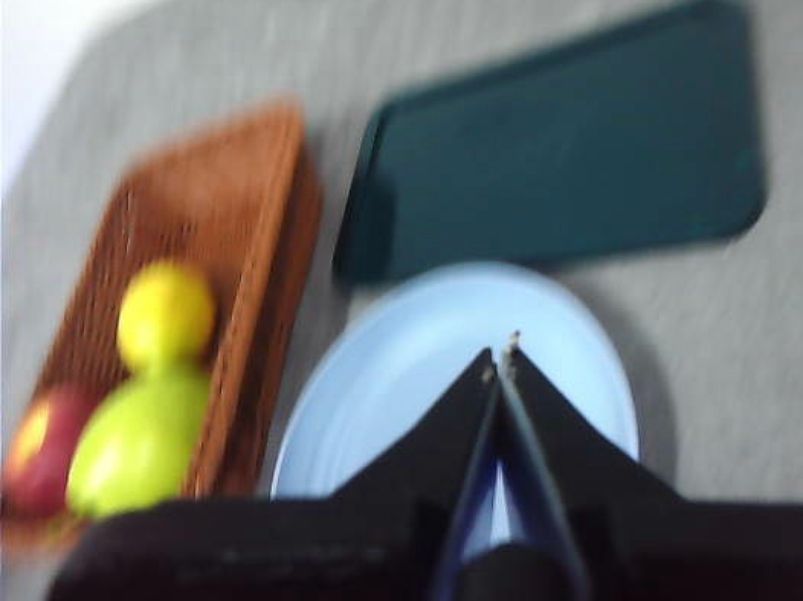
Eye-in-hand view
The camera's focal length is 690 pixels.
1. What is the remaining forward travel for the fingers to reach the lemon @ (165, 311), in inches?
Roughly 11.4 in.
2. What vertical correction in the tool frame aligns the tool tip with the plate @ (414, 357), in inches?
Down: 5.1 in.
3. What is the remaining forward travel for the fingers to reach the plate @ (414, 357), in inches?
Roughly 8.8 in.
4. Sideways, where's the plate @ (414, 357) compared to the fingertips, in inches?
Left: 1.9 in.
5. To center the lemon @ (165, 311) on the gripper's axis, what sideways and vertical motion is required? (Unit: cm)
Left: 21.4 cm / down: 13.5 cm.
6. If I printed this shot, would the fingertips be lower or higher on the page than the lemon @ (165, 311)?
Lower.
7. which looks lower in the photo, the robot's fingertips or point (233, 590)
Point (233, 590).
